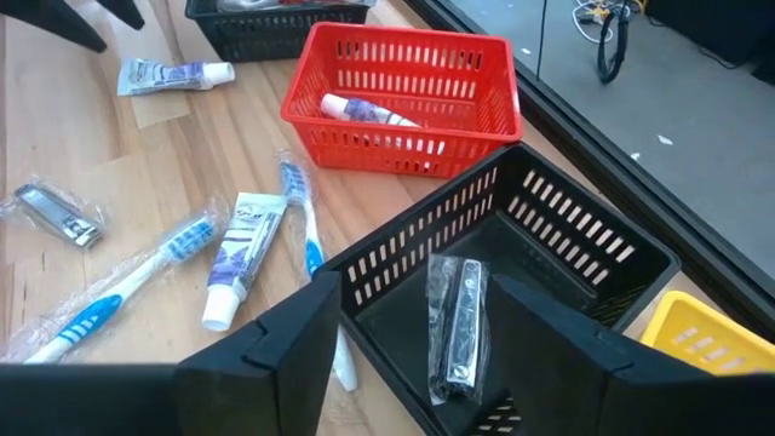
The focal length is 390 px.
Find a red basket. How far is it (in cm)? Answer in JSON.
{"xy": [400, 67], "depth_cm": 32.3}
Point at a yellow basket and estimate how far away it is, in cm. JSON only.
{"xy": [715, 333], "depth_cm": 18.1}
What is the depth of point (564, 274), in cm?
24.7
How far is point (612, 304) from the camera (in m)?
0.212
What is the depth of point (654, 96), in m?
1.583
